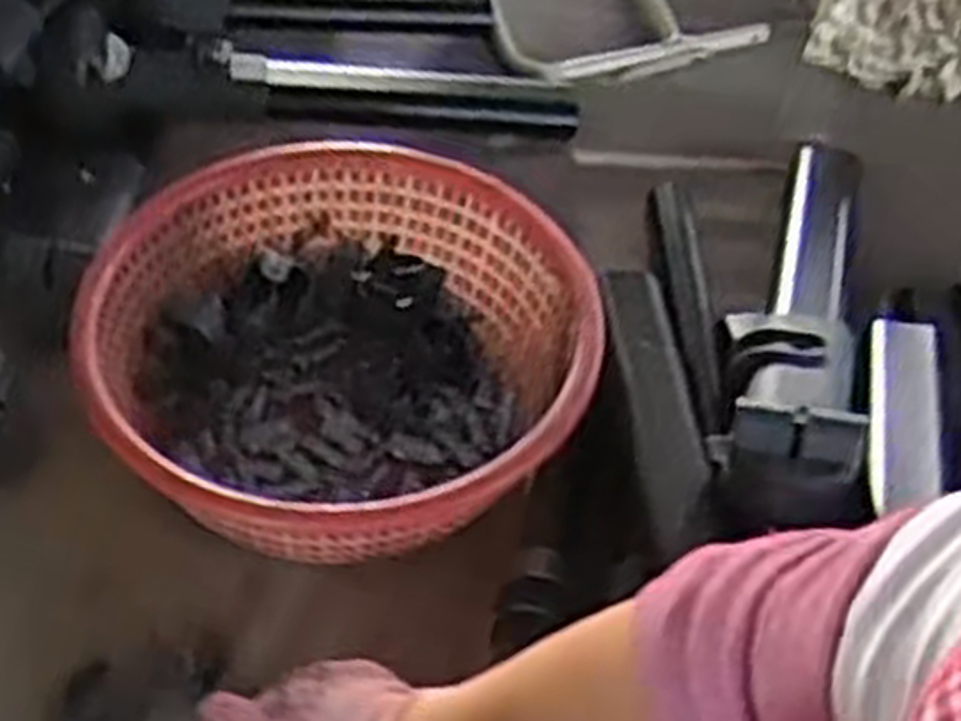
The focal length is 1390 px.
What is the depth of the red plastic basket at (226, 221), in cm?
85.3
